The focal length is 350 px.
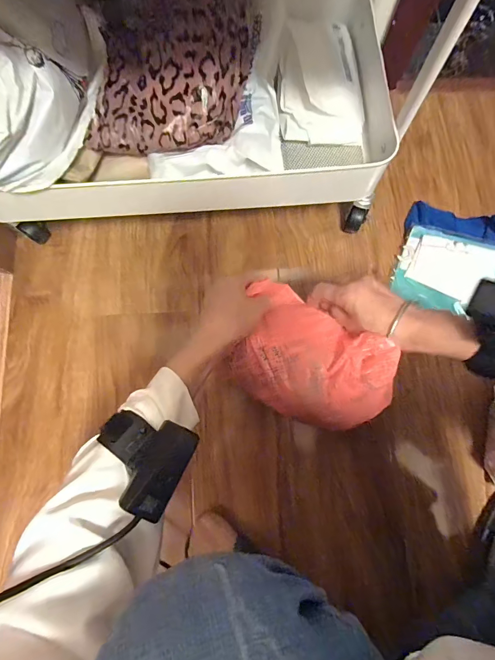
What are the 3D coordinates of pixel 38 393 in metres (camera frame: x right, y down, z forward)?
(-0.318, 0.097, 0.532)

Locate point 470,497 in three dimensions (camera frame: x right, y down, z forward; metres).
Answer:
(0.327, 0.245, 0.513)

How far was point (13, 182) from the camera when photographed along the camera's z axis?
0.381 meters

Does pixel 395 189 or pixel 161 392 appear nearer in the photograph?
pixel 161 392

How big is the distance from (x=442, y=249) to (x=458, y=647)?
1.655ft

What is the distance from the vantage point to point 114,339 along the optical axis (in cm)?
56.2

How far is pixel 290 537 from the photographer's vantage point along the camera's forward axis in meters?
0.488

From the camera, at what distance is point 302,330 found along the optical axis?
38.5cm

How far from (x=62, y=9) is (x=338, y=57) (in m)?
0.354

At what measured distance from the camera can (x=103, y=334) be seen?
562 mm

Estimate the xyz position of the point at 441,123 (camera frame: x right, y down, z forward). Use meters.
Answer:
(0.359, -0.384, 0.649)

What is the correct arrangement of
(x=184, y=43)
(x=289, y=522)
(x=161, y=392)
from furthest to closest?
(x=289, y=522) → (x=184, y=43) → (x=161, y=392)

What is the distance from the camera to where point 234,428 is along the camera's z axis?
53.6cm

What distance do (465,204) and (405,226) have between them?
0.408ft

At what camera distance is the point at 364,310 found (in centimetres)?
35.9

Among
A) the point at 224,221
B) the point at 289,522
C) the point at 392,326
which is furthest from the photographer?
the point at 224,221

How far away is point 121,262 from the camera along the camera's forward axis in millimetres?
588

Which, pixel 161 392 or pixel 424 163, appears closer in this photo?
pixel 161 392

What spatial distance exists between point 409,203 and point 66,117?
0.528 metres

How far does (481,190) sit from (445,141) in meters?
0.111

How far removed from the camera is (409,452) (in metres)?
0.539

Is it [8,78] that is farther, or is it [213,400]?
[213,400]

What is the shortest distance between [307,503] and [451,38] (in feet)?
1.820
